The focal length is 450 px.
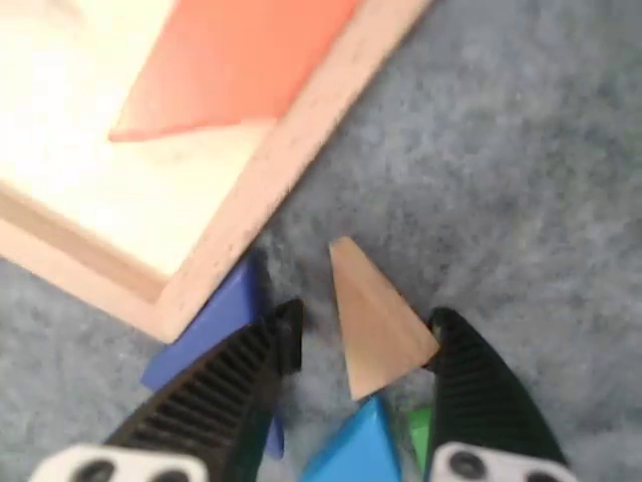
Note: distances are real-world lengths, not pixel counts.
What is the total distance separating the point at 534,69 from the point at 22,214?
11.3 centimetres

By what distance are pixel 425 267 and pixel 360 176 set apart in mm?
29

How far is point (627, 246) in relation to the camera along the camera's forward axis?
107 millimetres

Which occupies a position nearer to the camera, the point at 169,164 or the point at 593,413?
the point at 169,164

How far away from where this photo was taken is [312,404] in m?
0.13

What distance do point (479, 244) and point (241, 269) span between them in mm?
57

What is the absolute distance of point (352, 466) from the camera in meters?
0.13

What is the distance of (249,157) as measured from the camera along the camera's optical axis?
97 millimetres

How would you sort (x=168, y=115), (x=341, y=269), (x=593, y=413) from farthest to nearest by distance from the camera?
(x=593, y=413) > (x=341, y=269) > (x=168, y=115)

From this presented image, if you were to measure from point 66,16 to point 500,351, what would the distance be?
0.413ft

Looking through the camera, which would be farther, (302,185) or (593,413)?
(593,413)

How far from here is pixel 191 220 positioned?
0.10 metres

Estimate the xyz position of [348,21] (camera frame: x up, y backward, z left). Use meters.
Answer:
(0.037, -0.078, -0.006)

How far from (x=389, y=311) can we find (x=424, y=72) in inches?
2.02

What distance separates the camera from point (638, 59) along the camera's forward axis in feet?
0.29

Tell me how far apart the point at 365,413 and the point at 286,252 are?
52 mm

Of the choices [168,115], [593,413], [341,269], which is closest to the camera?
[168,115]

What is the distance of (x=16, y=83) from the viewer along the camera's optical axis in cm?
9.2

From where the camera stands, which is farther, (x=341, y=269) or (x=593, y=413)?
(x=593, y=413)

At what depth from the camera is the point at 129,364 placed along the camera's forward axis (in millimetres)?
129

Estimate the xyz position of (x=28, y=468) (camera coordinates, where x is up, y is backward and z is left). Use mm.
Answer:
(-78, -152, 97)

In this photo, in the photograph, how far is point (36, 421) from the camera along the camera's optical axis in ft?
0.46

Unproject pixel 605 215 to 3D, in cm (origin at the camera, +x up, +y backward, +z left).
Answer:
(0.5, -10.3, -6.5)
